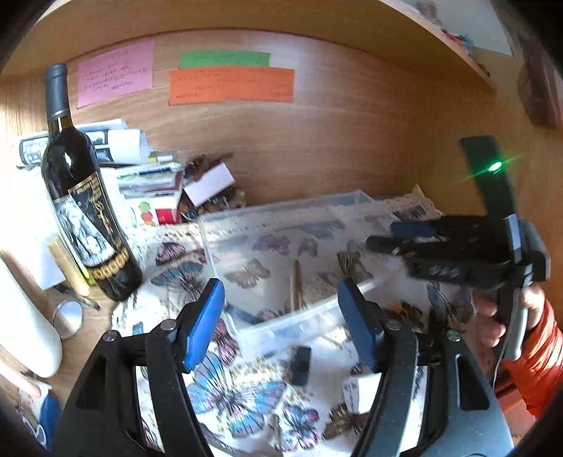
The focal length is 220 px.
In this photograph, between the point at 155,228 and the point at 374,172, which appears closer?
the point at 155,228

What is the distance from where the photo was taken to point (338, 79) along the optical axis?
325 millimetres

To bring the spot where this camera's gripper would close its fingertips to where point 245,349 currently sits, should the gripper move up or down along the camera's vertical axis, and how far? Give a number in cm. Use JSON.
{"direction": "down", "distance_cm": 8.8}

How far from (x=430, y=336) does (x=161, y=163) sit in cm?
31.3

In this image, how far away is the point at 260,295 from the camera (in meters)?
0.25

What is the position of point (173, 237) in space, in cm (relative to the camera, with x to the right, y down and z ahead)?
(-15.3, 1.5, 27.9)

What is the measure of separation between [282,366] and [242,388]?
4.5 cm

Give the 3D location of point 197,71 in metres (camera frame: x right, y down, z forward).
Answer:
(-0.131, -0.242, 0.251)

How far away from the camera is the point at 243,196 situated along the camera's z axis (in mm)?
349

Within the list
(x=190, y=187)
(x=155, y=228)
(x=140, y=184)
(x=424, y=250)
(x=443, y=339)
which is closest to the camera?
(x=443, y=339)

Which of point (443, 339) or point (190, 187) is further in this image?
point (190, 187)

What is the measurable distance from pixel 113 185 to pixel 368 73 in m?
0.47

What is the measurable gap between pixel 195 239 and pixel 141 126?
0.21m

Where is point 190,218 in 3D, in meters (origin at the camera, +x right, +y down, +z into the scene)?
(-0.135, -0.014, 0.299)

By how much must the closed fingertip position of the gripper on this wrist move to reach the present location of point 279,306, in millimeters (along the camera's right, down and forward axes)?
(-3, 56, 107)

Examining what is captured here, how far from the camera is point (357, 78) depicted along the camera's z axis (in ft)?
1.08

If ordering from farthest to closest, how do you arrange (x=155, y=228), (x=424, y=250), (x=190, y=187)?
(x=190, y=187) → (x=155, y=228) → (x=424, y=250)

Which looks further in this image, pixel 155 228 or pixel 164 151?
pixel 164 151

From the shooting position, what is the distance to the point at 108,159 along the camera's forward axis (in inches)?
7.42

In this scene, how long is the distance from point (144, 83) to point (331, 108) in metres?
0.34

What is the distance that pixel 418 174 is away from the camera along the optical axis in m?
0.43

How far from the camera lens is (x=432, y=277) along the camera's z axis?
0.12 meters

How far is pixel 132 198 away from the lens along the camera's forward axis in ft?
0.72

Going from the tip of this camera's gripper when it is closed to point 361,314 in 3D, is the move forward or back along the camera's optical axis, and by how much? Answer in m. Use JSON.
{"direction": "back", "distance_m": 0.049}

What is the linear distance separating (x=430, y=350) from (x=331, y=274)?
0.744ft

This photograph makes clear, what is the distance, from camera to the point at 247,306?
23.4cm

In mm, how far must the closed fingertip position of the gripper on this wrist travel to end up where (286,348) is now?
108
